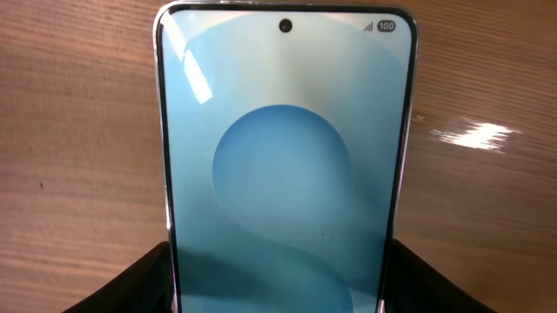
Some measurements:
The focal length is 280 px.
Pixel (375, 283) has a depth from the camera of 3.7 in.
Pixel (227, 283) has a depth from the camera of 3.7 in.
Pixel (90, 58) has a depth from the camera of 6.2 in.
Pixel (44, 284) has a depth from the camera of 7.8 in.
